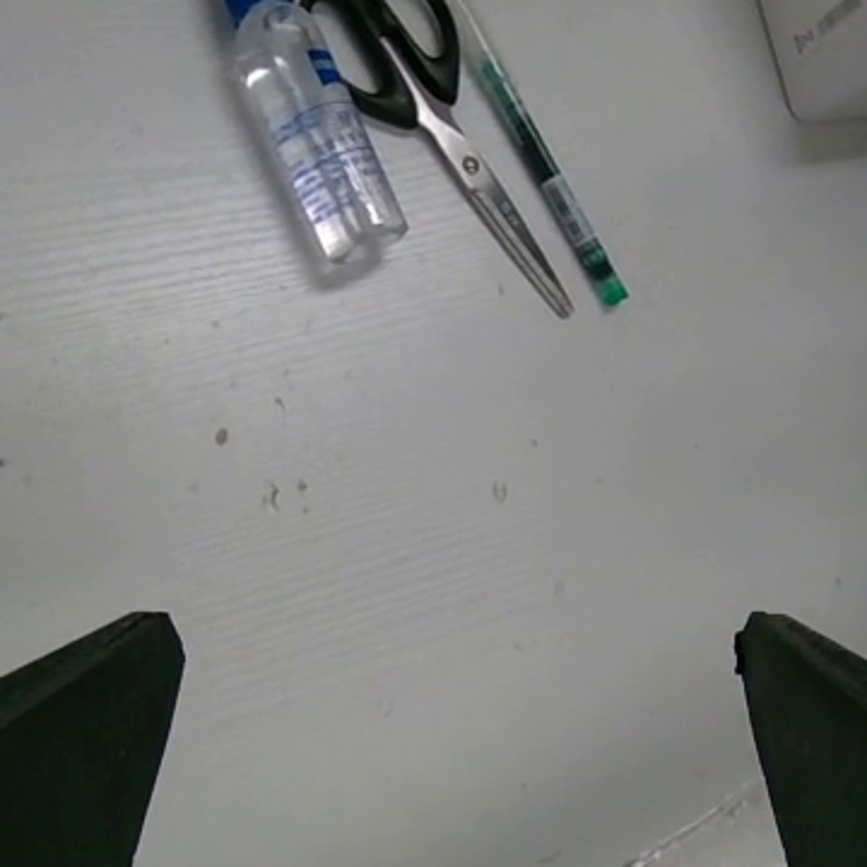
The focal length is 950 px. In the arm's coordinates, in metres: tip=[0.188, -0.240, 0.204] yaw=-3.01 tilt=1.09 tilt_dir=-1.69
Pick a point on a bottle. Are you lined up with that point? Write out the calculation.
Bottle: at (292, 92)
Where the gripper would land, going straight down: (244, 651)
Error right in the picture ≈ 0.005 m
Error up in the picture ≈ 0.192 m
Picture right, in the arm's axes = (cos(yaw), sin(yaw)) = (cos(-3.01), sin(-3.01)) = (-0.991, -0.131)
Picture up, in the arm's axes = (-sin(yaw), cos(yaw)) = (0.131, -0.991)
Move = error right × picture right + error up × picture up = 0.005 × (-0.991, -0.131) + 0.192 × (0.131, -0.991) = (0.020, -0.191) m
Target = tip + move = (0.188, -0.240) + (0.020, -0.191) = (0.208, -0.431) m
Length of the move = √(0.020² + (-0.191)²) = 0.192 m
Lined up (within 0.02 m)? 0.192 ≥ 0.02, so no
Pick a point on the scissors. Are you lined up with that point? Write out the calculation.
Scissors: at (417, 83)
Where the gripper would land, going straight down: (244, 651)
Error right in the picture ≈ 0.059 m
Error up in the picture ≈ 0.223 m
Picture right, in the arm's axes = (cos(yaw), sin(yaw)) = (cos(-3.01), sin(-3.01)) = (-0.991, -0.131)
Picture up, in the arm's axes = (-sin(yaw), cos(yaw)) = (0.131, -0.991)
Move = error right × picture right + error up × picture up = 0.059 × (-0.991, -0.131) + 0.223 × (0.131, -0.991) = (-0.029, -0.229) m
Target = tip + move = (0.188, -0.240) + (-0.029, -0.229) = (0.159, -0.469) m
Length of the move = √((-0.029)² + (-0.229)²) = 0.231 m
Lined up (within 0.02 m)? 0.231 ≥ 0.02, so no
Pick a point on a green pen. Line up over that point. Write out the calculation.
Green pen: at (485, 63)
Where the gripper would land, going straight down: (244, 651)
Error right in the picture ≈ 0.088 m
Error up in the picture ≈ 0.238 m
Picture right, in the arm's axes = (cos(yaw), sin(yaw)) = (cos(-3.01), sin(-3.01)) = (-0.991, -0.131)
Picture up, in the arm's axes = (-sin(yaw), cos(yaw)) = (0.131, -0.991)
Move = error right × picture right + error up × picture up = 0.088 × (-0.991, -0.131) + 0.238 × (0.131, -0.991) = (-0.056, -0.247) m
Target = tip + move = (0.188, -0.240) + (-0.056, -0.247) = (0.132, -0.487) m
Length of the move = √((-0.056)² + (-0.247)²) = 0.253 m
Already lined up (within 0.02 m)? 0.253 ≥ 0.02, so no
